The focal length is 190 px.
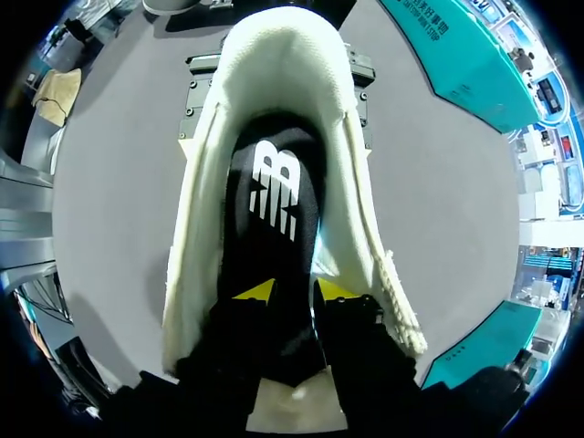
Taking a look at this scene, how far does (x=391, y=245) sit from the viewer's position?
17.0 centimetres

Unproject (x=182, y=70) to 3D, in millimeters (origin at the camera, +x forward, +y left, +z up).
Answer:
(151, 132, 161)

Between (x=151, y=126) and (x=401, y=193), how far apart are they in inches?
10.57

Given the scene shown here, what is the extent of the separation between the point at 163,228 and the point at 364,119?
0.18 metres

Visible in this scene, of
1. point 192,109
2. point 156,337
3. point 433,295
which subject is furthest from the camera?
point 433,295

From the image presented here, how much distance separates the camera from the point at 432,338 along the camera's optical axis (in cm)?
17.4

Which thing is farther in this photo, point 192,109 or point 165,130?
point 165,130

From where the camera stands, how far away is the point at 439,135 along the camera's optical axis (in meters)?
0.19

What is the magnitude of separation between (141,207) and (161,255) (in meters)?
0.05

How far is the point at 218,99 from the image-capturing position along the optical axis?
6.1 cm

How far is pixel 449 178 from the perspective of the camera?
0.19 metres

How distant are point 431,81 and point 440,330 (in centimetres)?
36.9

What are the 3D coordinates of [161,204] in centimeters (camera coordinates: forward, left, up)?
(14.5, 12.3, 0.5)

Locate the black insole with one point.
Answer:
(275, 182)

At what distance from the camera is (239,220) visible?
0.10 metres

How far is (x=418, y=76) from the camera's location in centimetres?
19.1

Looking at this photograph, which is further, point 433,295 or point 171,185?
point 433,295

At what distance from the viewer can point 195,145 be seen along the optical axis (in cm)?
6.2
